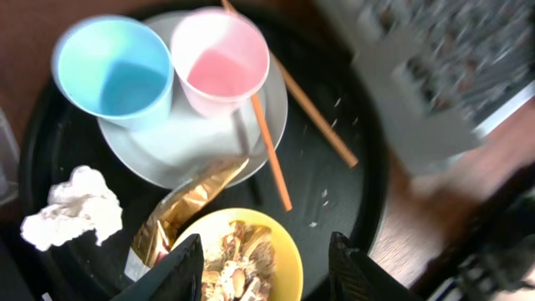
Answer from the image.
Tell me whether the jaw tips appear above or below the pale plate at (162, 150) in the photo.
below

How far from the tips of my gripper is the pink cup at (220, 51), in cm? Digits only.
19.5

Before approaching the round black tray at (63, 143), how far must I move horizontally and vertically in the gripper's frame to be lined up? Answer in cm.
left by 19.2, down by 3.3

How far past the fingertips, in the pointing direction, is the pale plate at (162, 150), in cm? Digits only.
17.5

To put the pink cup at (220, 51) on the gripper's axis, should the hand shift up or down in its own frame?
up

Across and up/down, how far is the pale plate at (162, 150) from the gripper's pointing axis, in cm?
left by 10.6, down by 4.8

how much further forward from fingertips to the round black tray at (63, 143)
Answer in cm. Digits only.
15.9

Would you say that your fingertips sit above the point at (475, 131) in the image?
no

